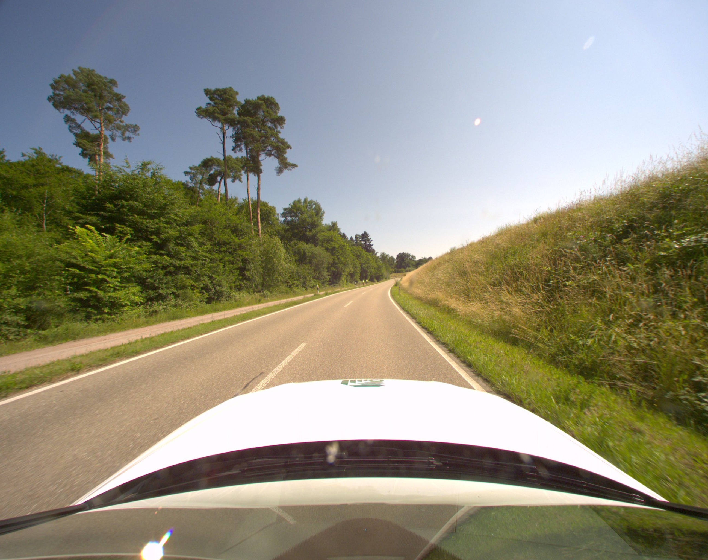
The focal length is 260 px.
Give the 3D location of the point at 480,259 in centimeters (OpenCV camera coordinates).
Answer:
(751, -117, 1633)

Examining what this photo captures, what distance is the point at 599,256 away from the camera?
23.5 ft

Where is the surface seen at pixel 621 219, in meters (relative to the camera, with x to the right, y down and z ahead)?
(8.13, -1.79, 8.23)

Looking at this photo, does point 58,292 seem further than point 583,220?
Yes

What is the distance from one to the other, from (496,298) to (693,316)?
5.55 m

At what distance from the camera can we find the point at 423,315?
966 cm

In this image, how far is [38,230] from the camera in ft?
32.8

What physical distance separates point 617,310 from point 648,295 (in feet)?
1.65

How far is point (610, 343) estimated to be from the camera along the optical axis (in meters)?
4.36

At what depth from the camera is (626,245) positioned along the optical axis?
654cm

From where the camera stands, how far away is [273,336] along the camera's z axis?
285 inches

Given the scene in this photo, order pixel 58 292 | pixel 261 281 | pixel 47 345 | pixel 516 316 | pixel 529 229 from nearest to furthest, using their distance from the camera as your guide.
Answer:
pixel 516 316 < pixel 47 345 < pixel 58 292 < pixel 529 229 < pixel 261 281

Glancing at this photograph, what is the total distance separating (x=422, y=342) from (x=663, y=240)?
5.58m

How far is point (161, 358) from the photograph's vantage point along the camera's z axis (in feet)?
17.0

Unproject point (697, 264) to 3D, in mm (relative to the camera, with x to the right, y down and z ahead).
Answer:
(5375, -219, 4204)

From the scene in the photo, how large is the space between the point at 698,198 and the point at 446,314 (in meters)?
7.37

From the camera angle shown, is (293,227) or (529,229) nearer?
(529,229)

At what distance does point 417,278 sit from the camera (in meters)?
34.3

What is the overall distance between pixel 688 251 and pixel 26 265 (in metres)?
18.7

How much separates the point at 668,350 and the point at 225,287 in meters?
22.8

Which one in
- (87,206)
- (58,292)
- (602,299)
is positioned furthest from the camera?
(87,206)

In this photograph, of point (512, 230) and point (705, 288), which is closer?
point (705, 288)

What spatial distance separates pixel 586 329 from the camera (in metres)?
4.84
